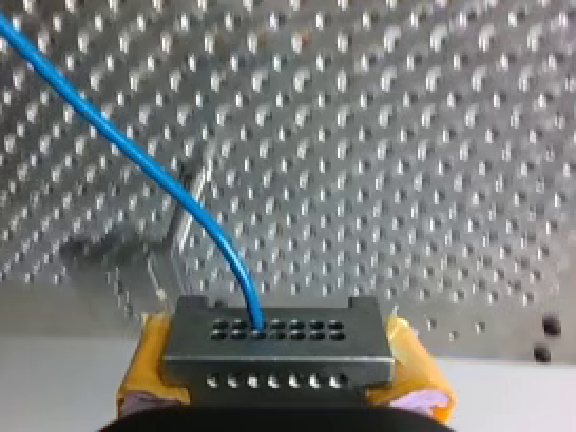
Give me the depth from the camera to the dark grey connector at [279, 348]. 4.5 in, roughly.
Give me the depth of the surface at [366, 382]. 4.5 in, roughly.
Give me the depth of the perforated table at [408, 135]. 12.6 in, roughly.
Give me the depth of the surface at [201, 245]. 15.1 in, roughly.
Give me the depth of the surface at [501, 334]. 16.3 in, roughly.
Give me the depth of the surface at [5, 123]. 13.2 in, roughly.
